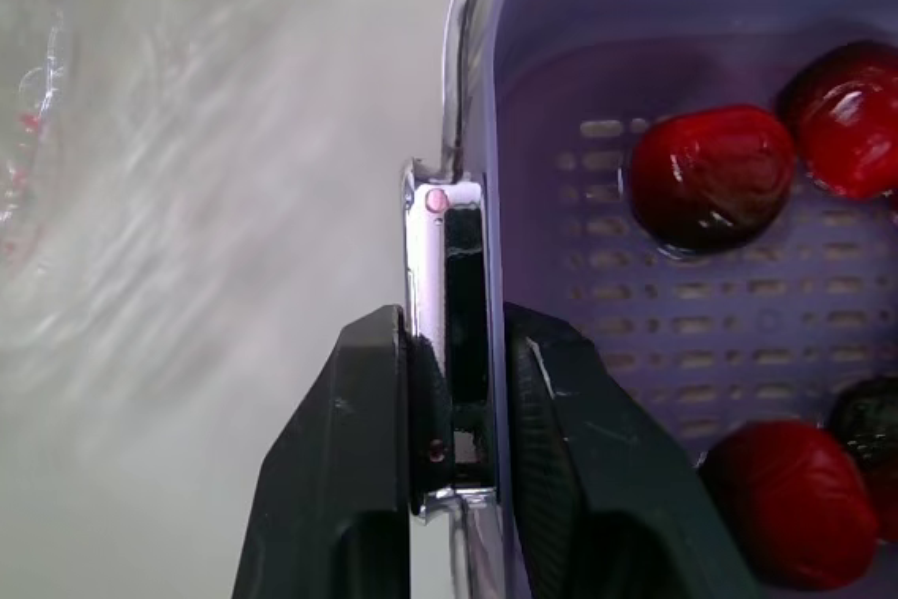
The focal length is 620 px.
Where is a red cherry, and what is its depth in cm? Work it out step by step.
Location: (710, 179)
Edges: (700, 112), (727, 247)
Size in the image = √((727 − 700)² + (247 − 112)²) = 138 px
Real size ≈ 2.9 cm
Distance from the camera = focal length × real size / size in the image = 620 × 2.9 / 138 = 13.0 cm
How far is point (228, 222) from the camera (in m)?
0.162
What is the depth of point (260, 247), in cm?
16.1
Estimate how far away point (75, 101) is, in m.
0.164
